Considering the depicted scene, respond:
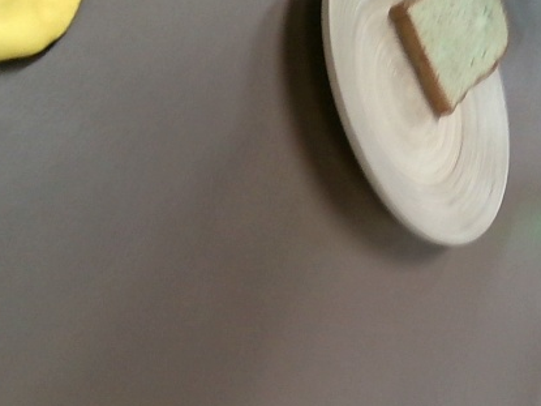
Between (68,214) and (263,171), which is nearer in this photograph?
(68,214)

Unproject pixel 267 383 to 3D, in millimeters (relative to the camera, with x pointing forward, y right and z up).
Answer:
(334, -2, -121)

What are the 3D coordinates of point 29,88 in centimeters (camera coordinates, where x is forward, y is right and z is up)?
(26.8, -12.2, 5.8)

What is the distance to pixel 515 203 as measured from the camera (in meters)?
0.632

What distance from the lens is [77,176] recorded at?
27.5cm

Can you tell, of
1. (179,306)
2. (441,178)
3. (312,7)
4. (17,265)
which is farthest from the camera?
(441,178)

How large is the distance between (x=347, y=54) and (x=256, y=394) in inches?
10.06

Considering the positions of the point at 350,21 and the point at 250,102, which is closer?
the point at 250,102

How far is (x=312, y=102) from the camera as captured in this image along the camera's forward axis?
0.405 metres

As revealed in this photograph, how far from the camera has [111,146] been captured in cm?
29.1

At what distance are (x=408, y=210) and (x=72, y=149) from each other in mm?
253

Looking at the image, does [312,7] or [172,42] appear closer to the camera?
[172,42]

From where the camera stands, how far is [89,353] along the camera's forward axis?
0.863 ft

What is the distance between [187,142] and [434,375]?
0.318 metres

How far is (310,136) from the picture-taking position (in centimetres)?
39.8

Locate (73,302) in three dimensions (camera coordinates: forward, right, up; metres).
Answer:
(0.263, -0.101, -0.051)

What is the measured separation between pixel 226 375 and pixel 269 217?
0.111m

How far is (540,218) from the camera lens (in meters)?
0.677

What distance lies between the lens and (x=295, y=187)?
37.9 centimetres

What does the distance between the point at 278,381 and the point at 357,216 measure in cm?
15.4

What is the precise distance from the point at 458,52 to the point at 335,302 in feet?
0.909

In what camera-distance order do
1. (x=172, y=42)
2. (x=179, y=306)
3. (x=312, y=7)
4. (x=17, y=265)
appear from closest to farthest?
(x=17, y=265) → (x=179, y=306) → (x=172, y=42) → (x=312, y=7)

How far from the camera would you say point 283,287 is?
0.356 metres
